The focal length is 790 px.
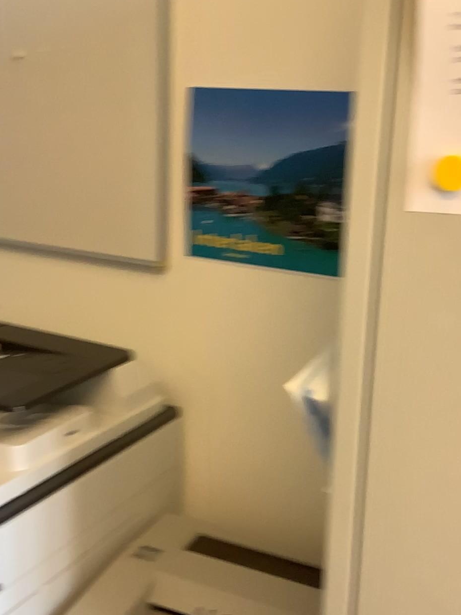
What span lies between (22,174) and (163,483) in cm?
66

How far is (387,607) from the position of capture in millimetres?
778

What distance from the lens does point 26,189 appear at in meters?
1.57

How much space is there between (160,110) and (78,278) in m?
0.38

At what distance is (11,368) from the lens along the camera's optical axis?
4.43 feet

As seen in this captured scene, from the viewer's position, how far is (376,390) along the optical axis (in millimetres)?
736

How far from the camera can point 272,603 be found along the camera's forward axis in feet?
3.65

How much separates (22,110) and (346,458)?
105 centimetres

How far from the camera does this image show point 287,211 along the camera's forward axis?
131 cm

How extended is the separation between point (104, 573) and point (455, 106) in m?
0.91

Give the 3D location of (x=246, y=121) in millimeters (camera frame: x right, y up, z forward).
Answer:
(26, 305, 1303)

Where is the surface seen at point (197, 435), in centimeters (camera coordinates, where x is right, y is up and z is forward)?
(-6, -24, 149)

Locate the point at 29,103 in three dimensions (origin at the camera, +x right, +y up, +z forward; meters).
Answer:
(-0.38, 0.39, 1.51)

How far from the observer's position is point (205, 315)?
1.44m

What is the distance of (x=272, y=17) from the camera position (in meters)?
1.25

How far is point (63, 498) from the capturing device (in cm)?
116

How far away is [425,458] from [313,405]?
0.92ft

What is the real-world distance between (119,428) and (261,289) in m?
0.33
